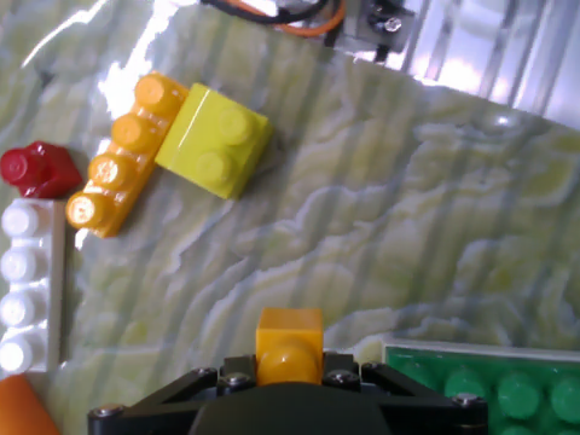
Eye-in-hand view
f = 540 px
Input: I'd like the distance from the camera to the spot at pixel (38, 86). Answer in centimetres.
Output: 42.5 centimetres
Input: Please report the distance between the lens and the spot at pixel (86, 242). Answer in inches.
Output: 16.6 inches
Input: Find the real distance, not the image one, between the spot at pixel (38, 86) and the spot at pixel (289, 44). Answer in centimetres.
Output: 19.7 centimetres
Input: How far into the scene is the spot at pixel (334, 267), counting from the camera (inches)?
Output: 16.0 inches
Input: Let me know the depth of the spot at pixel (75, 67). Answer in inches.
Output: 16.6 inches
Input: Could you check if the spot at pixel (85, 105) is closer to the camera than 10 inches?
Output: No
